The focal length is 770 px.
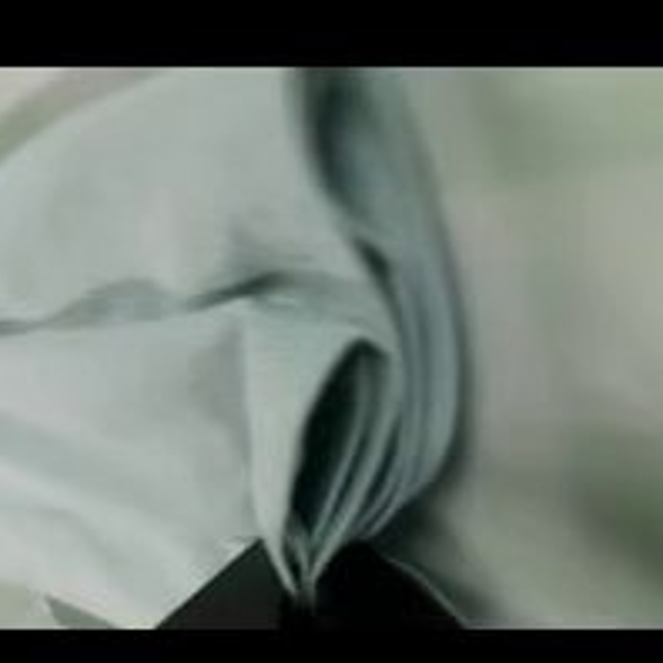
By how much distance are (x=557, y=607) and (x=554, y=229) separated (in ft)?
0.269

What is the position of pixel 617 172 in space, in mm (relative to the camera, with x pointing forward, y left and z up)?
(119, -43, 24)

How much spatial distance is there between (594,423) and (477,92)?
0.199 feet

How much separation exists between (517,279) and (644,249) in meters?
0.023

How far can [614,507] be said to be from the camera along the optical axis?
142 mm

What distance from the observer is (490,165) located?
132mm

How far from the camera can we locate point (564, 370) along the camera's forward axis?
139 mm

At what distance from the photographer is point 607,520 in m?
0.144

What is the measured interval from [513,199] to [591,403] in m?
0.039

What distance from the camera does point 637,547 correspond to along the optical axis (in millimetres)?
143

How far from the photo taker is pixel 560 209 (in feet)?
0.416

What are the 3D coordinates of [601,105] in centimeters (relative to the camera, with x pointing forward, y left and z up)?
(11.7, -3.9, 3.3)

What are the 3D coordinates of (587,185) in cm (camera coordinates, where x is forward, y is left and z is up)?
(12.3, -3.9, 2.2)

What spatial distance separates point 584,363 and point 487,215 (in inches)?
1.21

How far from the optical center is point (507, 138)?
128 millimetres

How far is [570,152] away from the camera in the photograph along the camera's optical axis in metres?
0.122

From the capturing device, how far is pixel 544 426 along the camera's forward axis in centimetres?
14.5
